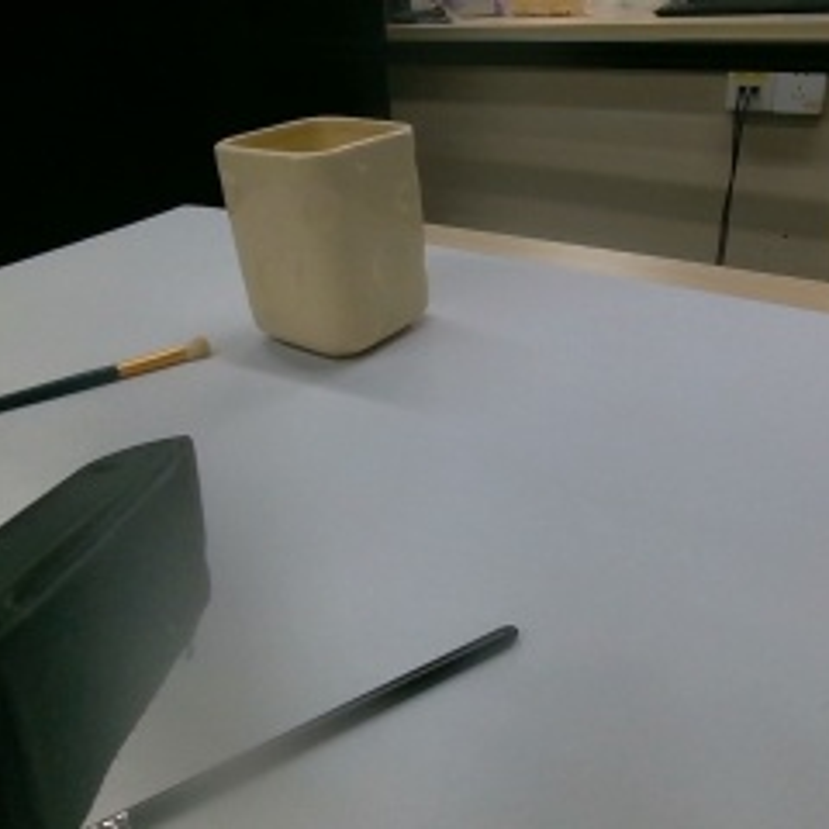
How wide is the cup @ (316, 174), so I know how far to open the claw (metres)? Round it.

0.10 m

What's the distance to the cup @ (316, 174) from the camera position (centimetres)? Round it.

35 cm

